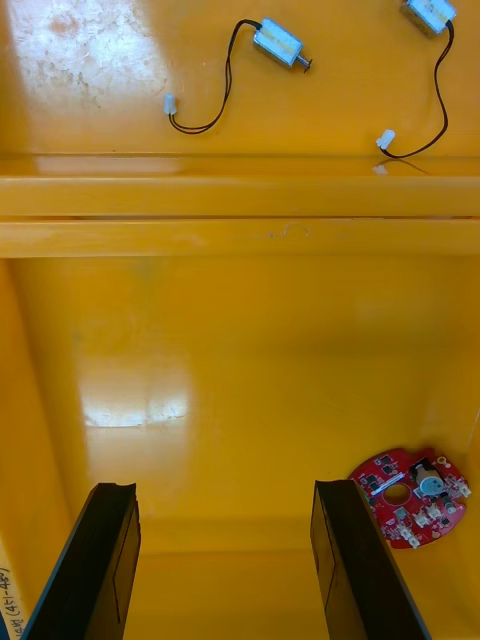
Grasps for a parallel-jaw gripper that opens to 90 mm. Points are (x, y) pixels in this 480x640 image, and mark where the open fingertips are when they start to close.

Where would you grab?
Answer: [[265, 85], [302, 11]]

